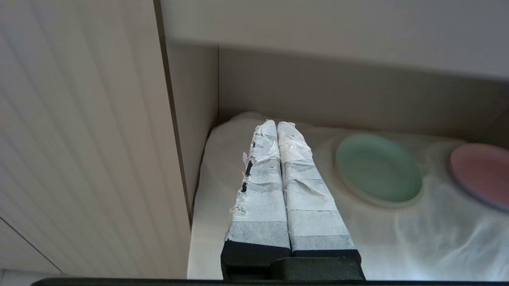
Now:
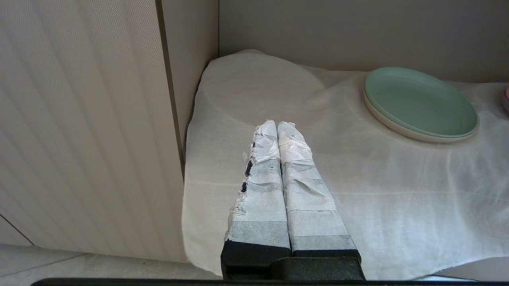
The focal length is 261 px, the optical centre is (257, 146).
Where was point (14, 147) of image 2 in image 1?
[64, 213]
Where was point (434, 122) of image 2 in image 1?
[390, 185]
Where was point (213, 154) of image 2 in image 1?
[215, 218]
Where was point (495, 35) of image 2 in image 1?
[446, 103]
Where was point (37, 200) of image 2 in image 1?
[73, 244]
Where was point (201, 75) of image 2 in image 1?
[205, 144]
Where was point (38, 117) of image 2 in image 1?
[86, 197]
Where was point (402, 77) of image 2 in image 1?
[369, 141]
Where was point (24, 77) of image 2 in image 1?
[81, 176]
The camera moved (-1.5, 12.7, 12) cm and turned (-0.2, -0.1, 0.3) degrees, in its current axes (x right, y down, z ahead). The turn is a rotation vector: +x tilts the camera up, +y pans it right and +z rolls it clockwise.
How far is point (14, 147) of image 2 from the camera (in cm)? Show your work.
Same point in image 1: (64, 213)
Lens distortion: small
Corrected for the turn = (64, 213) rotated by (0.2, 0.1, -0.3) degrees = (65, 213)
Shift in y = 213 - 147 = 66 px
Pixels from centre = 213 - 146 = 67 px
Depth = (focal length × move down - pixels from centre × move ahead) / shift = (261 × 12.7 - 67 × 12) / 66 = (3314.7 - 804) / 66 = 2510.7 / 66 = 38.0 cm
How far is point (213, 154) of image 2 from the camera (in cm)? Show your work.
Same point in image 1: (215, 218)
Lens distortion: small
Corrected for the turn = (215, 218) rotated by (0.2, 0.1, -0.3) degrees = (216, 217)
Shift in y = 217 - 154 = 63 px
Pixels from centre = 217 - 146 = 71 px
Depth = (focal length × move down - pixels from centre × move ahead) / shift = (261 × 12.7 - 71 × 12) / 63 = (3314.7 - 852) / 63 = 2462.7 / 63 = 39.1 cm
